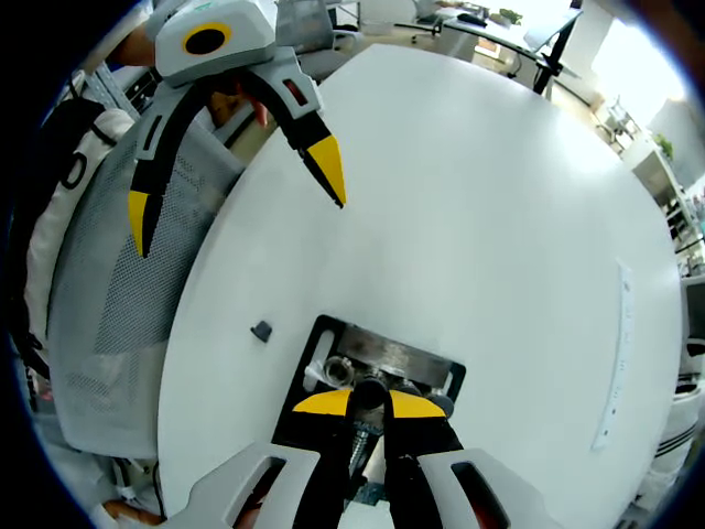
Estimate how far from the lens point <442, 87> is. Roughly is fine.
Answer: 293 mm.
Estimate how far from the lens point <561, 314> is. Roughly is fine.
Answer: 195 mm.
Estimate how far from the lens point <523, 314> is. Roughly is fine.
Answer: 197 mm.
